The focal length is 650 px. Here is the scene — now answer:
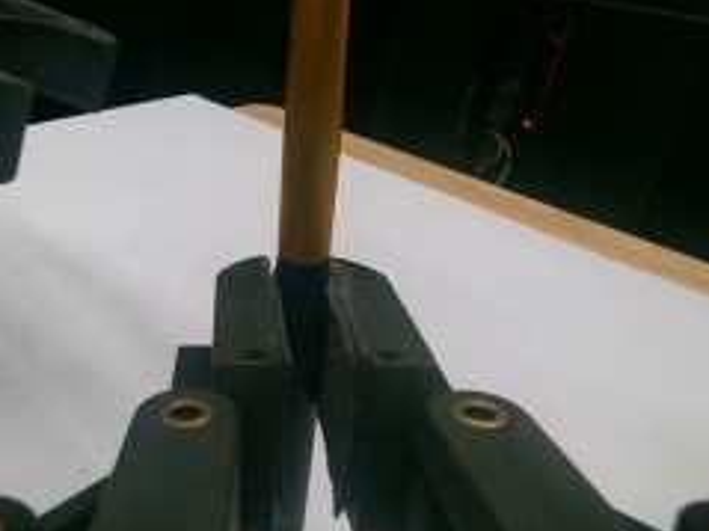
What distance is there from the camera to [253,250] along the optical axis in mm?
366

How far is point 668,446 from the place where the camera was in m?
0.28

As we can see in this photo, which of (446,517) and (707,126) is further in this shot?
(707,126)

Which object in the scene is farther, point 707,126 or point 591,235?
point 707,126

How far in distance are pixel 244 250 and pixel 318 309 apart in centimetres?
27.1

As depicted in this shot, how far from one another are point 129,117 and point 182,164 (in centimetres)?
11.1

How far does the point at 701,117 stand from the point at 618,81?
0.22 metres

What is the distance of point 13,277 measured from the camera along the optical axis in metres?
0.30

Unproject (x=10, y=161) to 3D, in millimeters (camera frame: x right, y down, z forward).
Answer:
(-76, -23, 133)

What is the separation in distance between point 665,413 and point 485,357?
7.6 centimetres

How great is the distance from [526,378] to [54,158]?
0.34 metres

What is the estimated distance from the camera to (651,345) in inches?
13.52

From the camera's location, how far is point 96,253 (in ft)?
1.10

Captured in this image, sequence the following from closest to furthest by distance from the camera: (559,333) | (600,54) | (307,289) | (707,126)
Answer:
(307,289) < (559,333) < (707,126) < (600,54)

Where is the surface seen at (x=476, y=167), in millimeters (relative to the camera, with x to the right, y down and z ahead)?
(335, -278, 1951)

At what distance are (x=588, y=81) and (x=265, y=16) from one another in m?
0.87

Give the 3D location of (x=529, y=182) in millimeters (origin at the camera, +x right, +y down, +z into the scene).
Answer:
(492, -238, 1994)

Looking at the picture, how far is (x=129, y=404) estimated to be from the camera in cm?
24.0

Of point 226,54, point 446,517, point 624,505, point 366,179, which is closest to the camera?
point 446,517

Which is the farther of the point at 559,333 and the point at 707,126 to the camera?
the point at 707,126

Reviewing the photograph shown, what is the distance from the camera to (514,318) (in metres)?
0.34

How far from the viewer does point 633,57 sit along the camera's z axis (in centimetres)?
164.1

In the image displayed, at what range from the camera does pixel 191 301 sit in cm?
30.9
